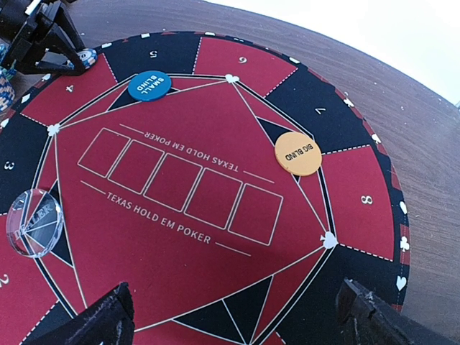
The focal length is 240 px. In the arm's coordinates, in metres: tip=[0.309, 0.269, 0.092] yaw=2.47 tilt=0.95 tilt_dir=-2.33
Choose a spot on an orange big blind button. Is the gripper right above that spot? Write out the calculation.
Orange big blind button: pixel (297, 153)
Spot straight below the gripper: (223, 300)
Error right in the picture ~ 0.069 m
Error up in the picture ~ 0.129 m
Picture right, in the arm's axes = (cos(yaw), sin(yaw)) = (cos(2.47), sin(2.47)) = (-0.783, 0.622)
Picture up, in the arm's axes = (-sin(yaw), cos(yaw)) = (-0.622, -0.783)
Move = error right * picture right + error up * picture up = 0.069 * (-0.783, 0.622) + 0.129 * (-0.622, -0.783) = (-0.134, -0.058) m
Goal = tip + move = (0.309, 0.269) + (-0.134, -0.058) = (0.175, 0.211) m
Length of the move = sqrt((-0.134)**2 + (-0.058)**2) = 0.146 m
Lined up (within 0.02 m)? 0.146 >= 0.02, so no
